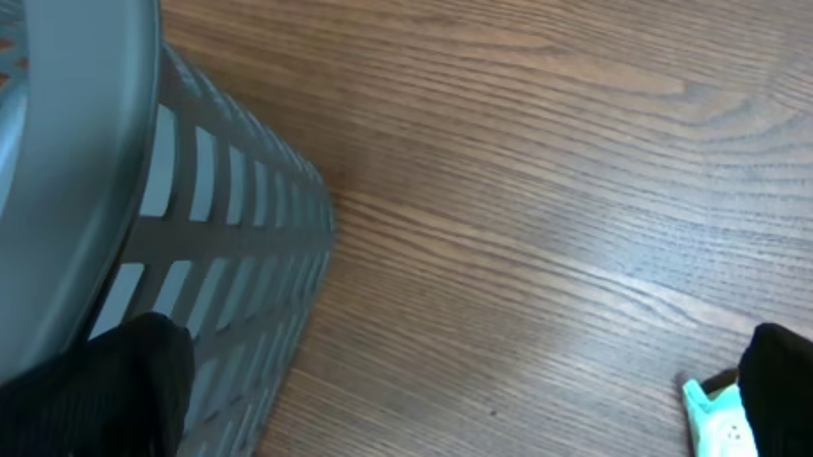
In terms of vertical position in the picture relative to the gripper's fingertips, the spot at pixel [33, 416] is further down.
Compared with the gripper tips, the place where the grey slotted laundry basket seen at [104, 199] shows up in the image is higher.
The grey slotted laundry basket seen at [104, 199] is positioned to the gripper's left.
